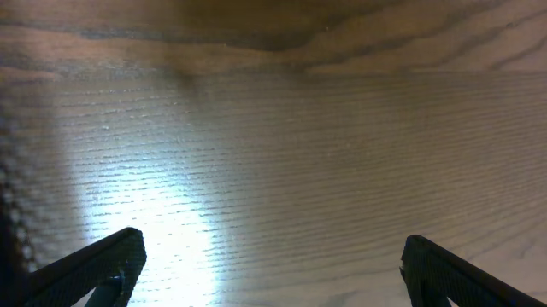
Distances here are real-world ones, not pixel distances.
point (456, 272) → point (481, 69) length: 20 centimeters
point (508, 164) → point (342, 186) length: 15 centimeters
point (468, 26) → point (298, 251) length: 20 centimeters
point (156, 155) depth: 17 centimeters
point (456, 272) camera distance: 7 centimeters
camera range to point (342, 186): 20 centimeters
